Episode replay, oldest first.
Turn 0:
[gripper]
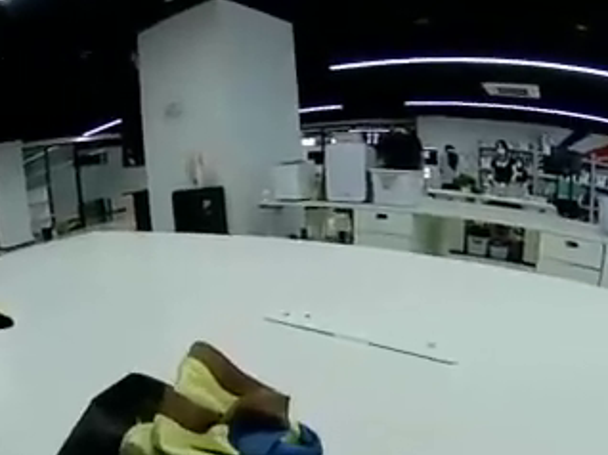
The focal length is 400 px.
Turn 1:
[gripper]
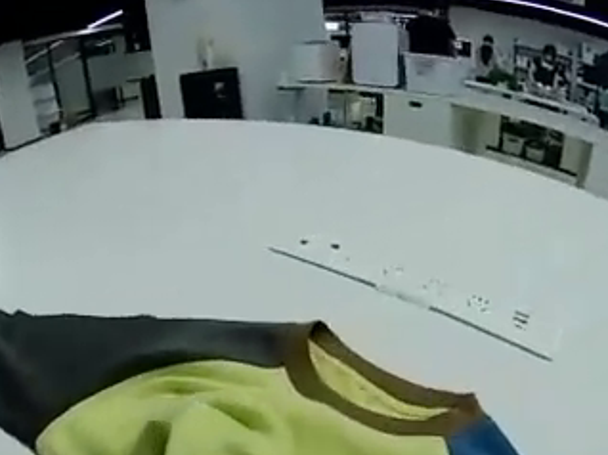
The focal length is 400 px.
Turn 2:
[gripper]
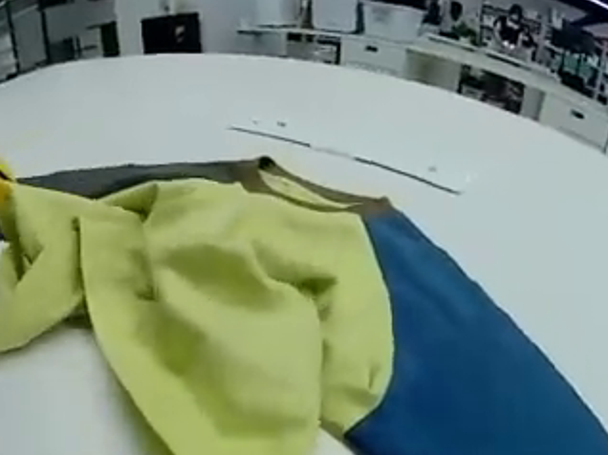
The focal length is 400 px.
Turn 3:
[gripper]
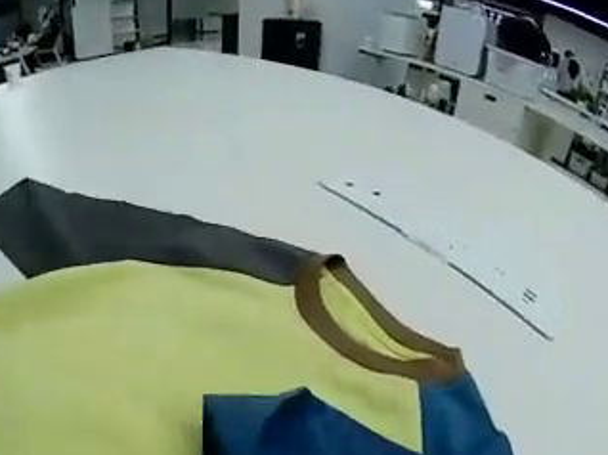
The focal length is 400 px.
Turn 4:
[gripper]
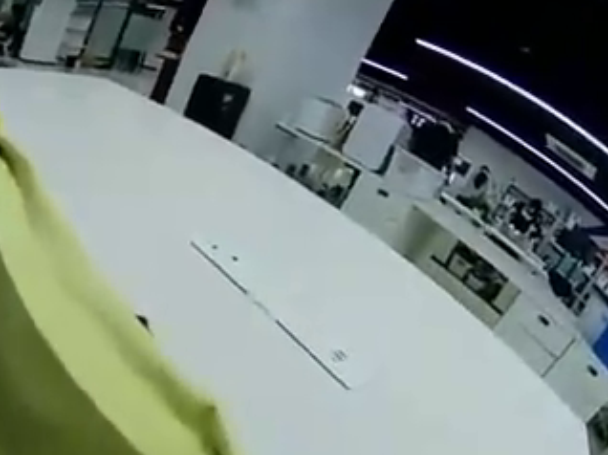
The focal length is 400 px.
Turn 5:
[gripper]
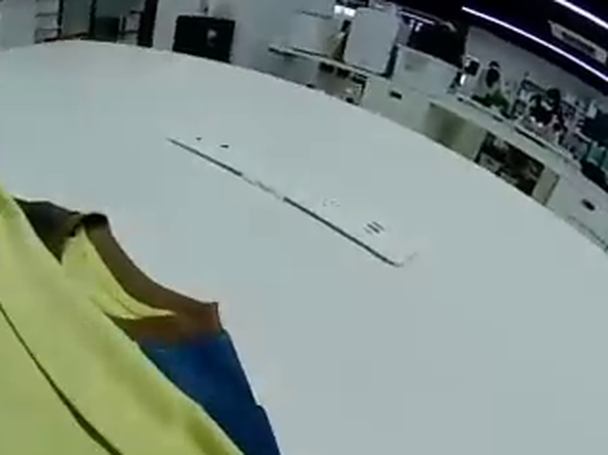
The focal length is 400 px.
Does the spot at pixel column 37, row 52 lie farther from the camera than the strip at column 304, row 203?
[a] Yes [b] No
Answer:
[a]
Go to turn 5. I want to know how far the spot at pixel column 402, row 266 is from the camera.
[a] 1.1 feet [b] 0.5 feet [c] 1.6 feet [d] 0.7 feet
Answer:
[a]
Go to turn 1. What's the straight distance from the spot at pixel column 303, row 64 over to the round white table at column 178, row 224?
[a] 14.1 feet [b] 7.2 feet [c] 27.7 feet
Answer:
[b]
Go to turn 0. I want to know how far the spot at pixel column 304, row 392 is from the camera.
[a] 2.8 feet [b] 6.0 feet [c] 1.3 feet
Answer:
[c]
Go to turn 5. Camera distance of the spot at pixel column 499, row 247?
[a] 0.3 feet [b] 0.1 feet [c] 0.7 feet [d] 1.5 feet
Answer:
[d]
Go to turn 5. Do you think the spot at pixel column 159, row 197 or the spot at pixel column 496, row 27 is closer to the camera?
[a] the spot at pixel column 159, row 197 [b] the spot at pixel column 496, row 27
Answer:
[a]
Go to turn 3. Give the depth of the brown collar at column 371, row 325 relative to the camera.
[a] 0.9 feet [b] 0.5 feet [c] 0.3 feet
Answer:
[a]
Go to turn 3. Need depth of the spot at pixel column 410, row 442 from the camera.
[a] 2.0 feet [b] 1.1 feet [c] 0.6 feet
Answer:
[c]
